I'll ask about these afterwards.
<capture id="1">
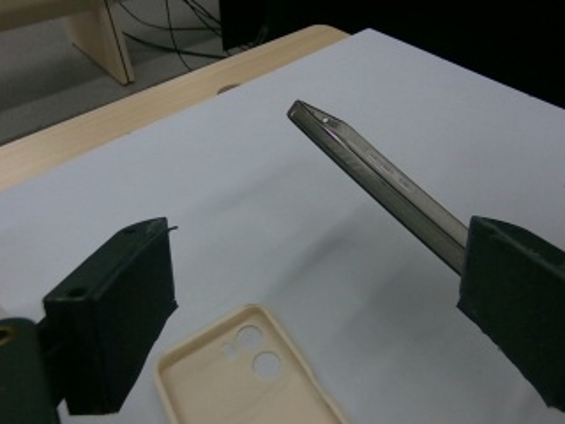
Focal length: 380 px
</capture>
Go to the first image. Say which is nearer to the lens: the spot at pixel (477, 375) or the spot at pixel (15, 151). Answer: The spot at pixel (477, 375)
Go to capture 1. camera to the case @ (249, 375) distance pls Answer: Approximately 23.6cm
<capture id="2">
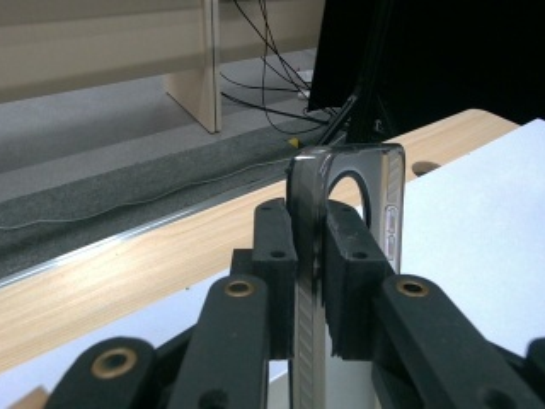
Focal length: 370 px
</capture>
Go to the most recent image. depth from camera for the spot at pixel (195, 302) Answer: Approximately 29.0cm
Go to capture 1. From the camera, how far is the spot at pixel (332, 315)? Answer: Approximately 26.6cm
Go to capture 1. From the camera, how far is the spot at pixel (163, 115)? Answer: Approximately 45.8cm
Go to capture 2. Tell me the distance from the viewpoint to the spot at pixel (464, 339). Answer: Approximately 5.6cm
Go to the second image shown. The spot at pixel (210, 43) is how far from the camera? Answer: Approximately 151.9cm
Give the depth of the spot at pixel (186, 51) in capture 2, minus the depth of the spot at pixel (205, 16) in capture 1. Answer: -37.0cm
